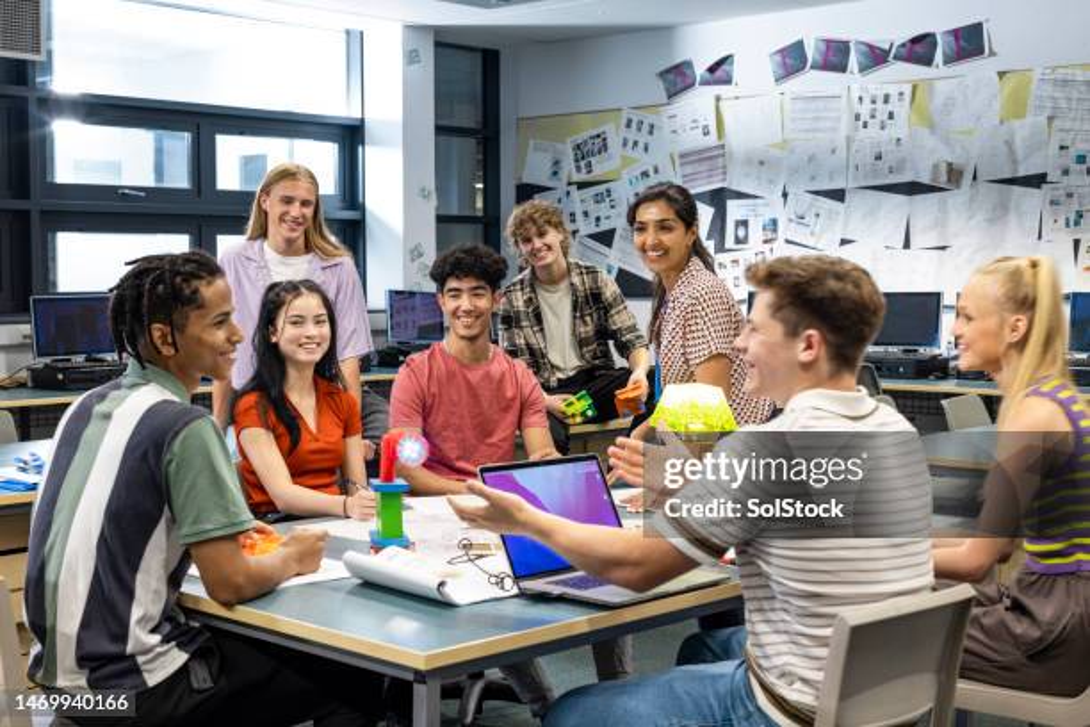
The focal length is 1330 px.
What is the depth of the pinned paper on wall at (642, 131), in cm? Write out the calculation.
Endpoints: (642, 110), (642, 159)
Physical size ≈ 30.4 cm
Apparent size = 159 − 110 = 49 px
Distance = focal length × physical size / apparent size = 1330 × 30.4 / 49 = 825.1 cm
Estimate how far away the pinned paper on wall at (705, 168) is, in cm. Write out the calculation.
Endpoints: (677, 168), (727, 168)
Physical size ≈ 29.7 cm
Apparent size = 727 − 677 = 50 px
Distance = focal length × physical size / apparent size = 1330 × 29.7 / 50 = 790.0 cm
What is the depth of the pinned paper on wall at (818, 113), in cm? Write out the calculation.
Endpoints: (783, 115), (845, 116)
Physical size ≈ 34.8 cm
Apparent size = √((845 − 783)² + (116 − 115)²) = 62 px
Distance = focal length × physical size / apparent size = 1330 × 34.8 / 62 = 746.5 cm
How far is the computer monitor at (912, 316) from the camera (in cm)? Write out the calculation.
Endpoints: (874, 341), (940, 341)
Physical size ≈ 33.4 cm
Apparent size = 940 − 874 = 66 px
Distance = focal length × physical size / apparent size = 1330 × 33.4 / 66 = 673.1 cm
